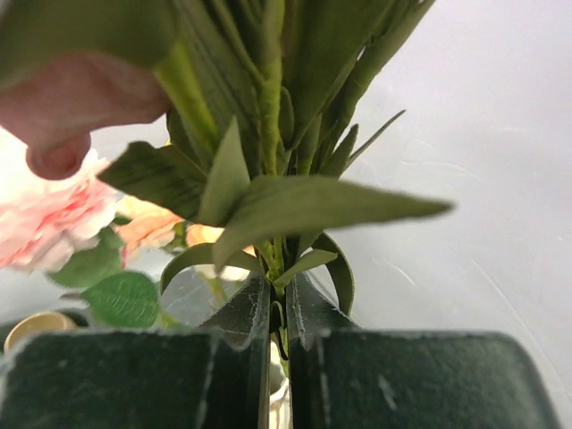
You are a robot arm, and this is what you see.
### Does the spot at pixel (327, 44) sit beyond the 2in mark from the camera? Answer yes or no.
Yes

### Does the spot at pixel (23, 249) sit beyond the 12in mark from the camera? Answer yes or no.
No

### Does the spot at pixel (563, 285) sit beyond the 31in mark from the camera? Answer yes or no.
No

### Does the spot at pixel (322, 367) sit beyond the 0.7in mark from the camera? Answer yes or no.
Yes

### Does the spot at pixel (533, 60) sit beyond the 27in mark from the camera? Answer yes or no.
No

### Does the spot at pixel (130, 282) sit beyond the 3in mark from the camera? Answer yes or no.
Yes

